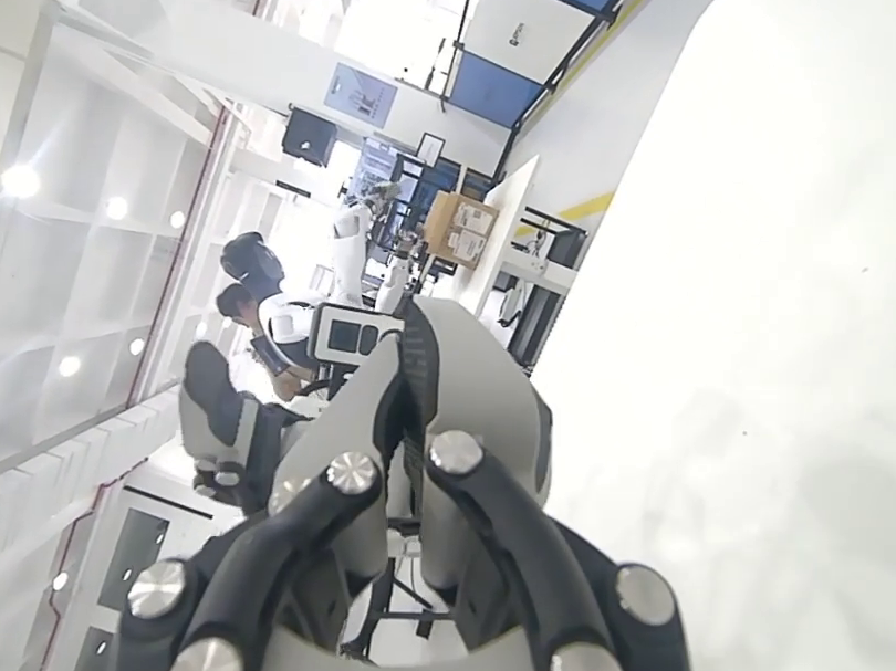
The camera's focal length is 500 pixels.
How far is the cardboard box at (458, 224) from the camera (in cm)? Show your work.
Actual size ~ 23.2 cm
Edge pixels: (445, 259), (469, 198)
Apparent size = sqrt((469 - 445)**2 + (259 - 198)**2) = 66 px
Distance = focal length * actual size / apparent size = 500 * 23.2 / 66 = 175.8 cm
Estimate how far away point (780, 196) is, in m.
0.307
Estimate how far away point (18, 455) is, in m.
4.079
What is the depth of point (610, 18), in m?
3.246
